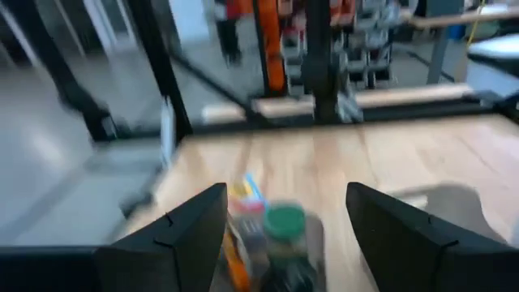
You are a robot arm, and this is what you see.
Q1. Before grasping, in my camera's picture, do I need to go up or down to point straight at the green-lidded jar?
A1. down

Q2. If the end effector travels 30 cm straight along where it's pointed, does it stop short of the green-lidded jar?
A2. no

